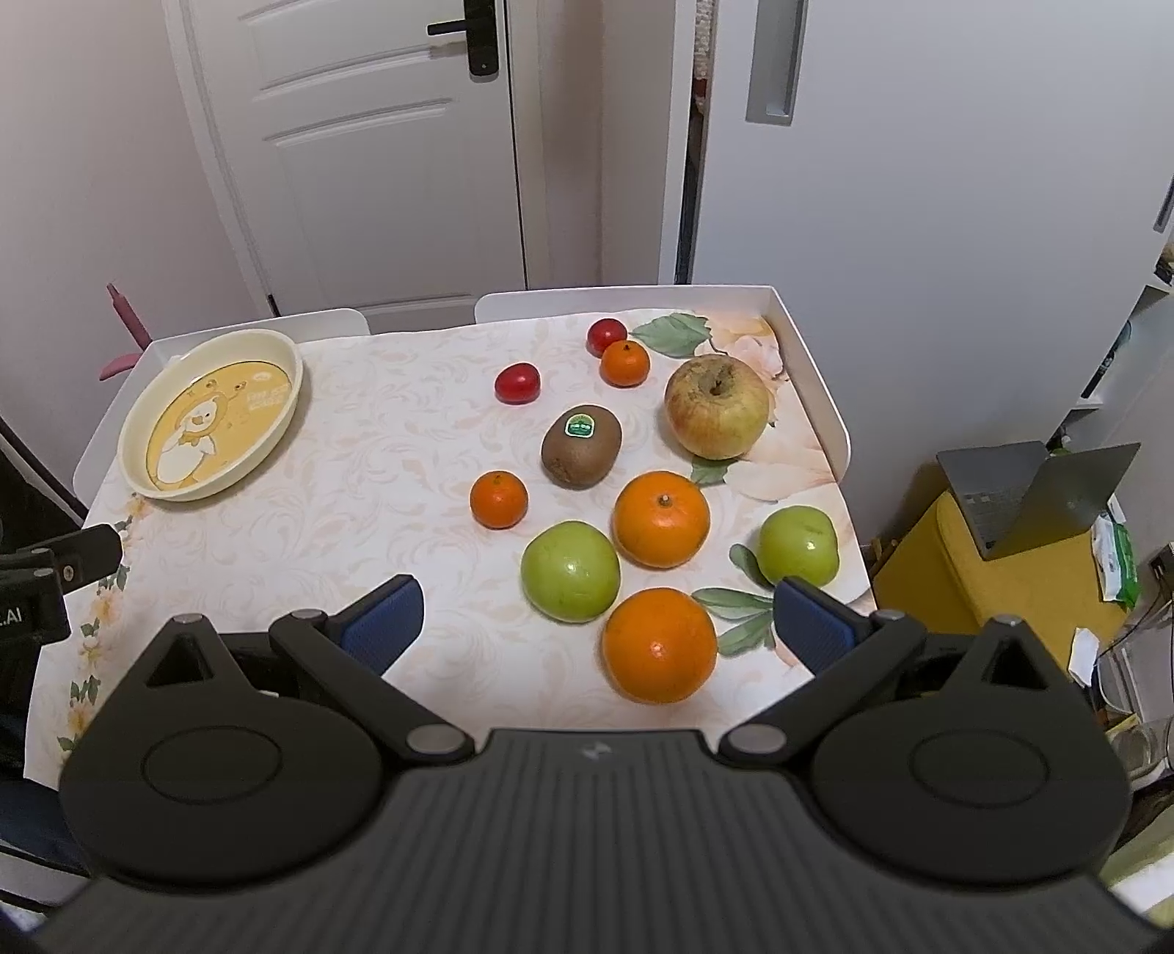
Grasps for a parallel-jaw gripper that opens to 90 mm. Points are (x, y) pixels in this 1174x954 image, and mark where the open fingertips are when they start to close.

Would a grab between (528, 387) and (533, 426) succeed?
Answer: No

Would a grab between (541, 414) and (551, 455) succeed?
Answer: No

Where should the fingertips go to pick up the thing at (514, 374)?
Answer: [[491, 377], [554, 400]]

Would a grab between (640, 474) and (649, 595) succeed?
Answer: Yes

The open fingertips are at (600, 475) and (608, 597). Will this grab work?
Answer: No

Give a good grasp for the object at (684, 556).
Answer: [[597, 519], [722, 541]]

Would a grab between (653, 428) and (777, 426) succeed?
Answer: Yes

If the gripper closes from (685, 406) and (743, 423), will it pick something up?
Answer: No

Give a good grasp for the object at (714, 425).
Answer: [[655, 398], [774, 425]]

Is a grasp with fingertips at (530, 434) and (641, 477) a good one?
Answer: Yes

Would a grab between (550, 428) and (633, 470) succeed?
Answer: Yes

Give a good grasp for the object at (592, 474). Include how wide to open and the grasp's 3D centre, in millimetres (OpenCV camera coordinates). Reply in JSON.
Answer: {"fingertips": [[528, 456], [635, 454]], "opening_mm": 75, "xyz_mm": [-8, 4, 381]}

